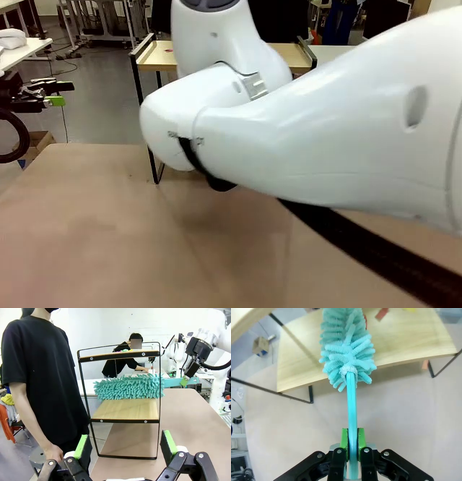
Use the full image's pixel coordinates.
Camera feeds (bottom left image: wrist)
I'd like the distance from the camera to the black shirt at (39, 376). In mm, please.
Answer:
about 428 mm
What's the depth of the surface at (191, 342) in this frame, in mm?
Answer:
about 361 mm
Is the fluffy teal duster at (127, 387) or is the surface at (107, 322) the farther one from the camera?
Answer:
the surface at (107, 322)
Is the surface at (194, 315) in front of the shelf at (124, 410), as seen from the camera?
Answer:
no
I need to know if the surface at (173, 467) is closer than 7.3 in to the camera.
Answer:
yes
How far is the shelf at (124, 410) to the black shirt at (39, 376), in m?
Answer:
about 0.341 m
